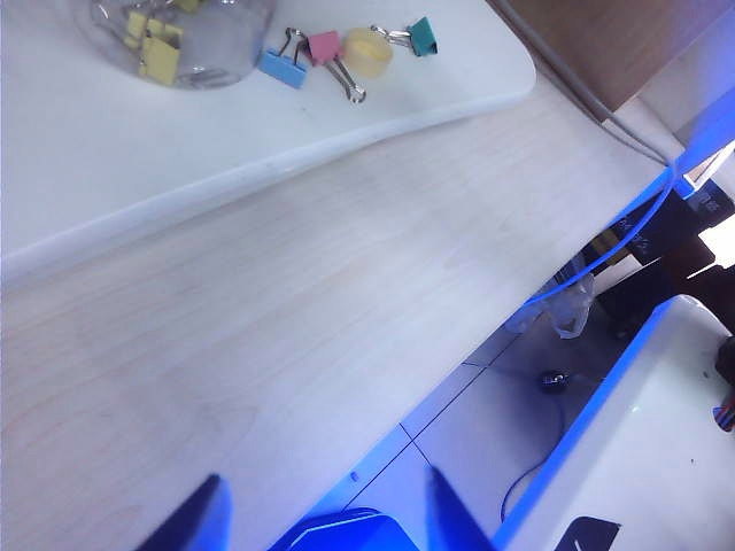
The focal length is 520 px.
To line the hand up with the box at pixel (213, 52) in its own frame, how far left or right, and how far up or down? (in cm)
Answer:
left 8.5 centimetres; up 4.7 centimetres
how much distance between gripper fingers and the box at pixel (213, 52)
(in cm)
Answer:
27.0 centimetres
